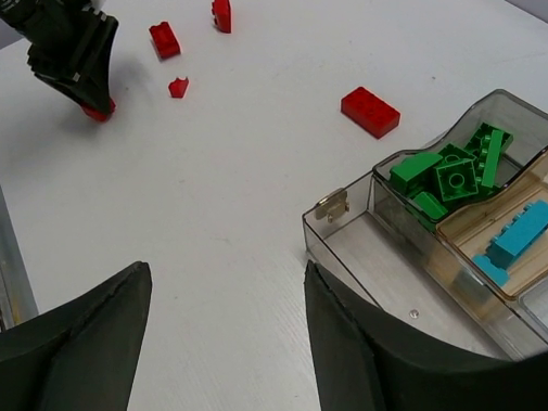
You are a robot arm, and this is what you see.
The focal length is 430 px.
the spot at 287,189 z-depth = 47.4 cm
the spot at 311,292 camera distance = 13.6 cm
nearer to lens (the spot at 239,90 / the spot at 72,349) = The spot at 72,349
the spot at 127,35 depth (from camera) = 67.1 cm
the spot at 429,241 depth value = 37.2 cm
depth reading for the spot at 444,312 = 38.2 cm
